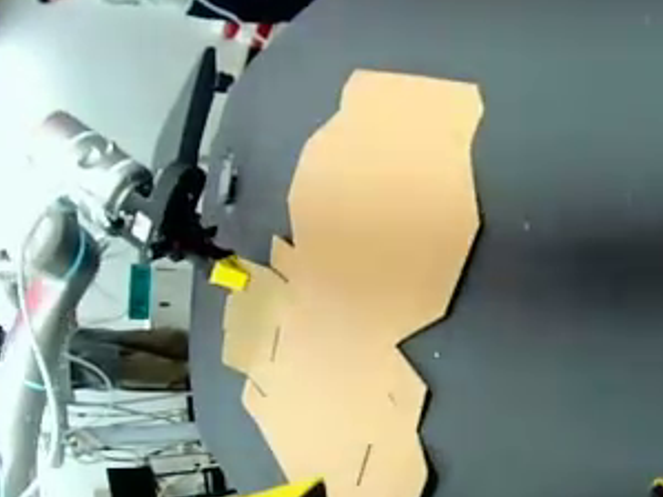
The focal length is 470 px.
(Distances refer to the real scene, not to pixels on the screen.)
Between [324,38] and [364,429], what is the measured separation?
1.438ft

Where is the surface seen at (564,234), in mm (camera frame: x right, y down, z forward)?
(114, -9, 209)

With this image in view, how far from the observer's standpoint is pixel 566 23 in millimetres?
225

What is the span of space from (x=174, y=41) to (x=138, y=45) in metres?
0.294

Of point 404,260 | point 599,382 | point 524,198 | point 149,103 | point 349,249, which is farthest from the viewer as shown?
point 149,103

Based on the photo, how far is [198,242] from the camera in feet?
1.754

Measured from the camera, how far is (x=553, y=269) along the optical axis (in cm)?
21.3

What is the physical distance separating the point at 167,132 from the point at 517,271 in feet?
6.341

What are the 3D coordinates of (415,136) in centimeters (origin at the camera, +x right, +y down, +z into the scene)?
(5.8, -8.2, 32.9)

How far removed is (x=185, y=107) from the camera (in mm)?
1551

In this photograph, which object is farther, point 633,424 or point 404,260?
point 404,260

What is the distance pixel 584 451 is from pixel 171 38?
386.7 centimetres

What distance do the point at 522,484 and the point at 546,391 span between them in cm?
5.5

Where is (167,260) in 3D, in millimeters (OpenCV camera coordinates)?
(-1091, 49, 2928)

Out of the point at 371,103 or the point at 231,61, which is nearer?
the point at 371,103

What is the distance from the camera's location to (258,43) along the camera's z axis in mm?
3607

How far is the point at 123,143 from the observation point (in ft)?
10.284

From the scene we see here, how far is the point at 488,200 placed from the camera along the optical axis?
25.9 centimetres

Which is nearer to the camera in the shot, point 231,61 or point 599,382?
point 599,382

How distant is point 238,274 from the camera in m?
0.512

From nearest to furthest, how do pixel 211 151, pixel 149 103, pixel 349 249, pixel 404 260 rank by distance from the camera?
pixel 404 260 < pixel 349 249 < pixel 211 151 < pixel 149 103

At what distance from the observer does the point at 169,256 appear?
1.737 feet

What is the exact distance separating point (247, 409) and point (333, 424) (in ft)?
0.795
